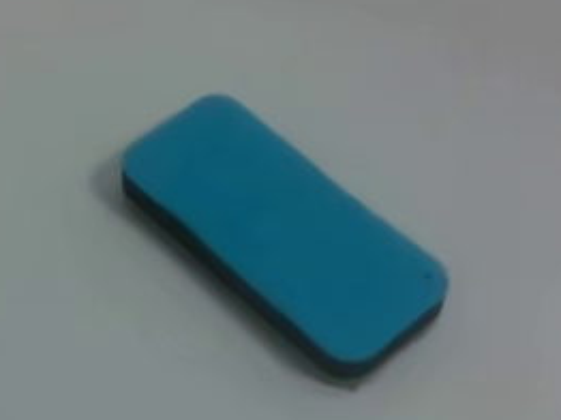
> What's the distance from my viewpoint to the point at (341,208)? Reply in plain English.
In camera coordinates, the point at (341,208) has a depth of 398mm.
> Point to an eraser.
(281,234)
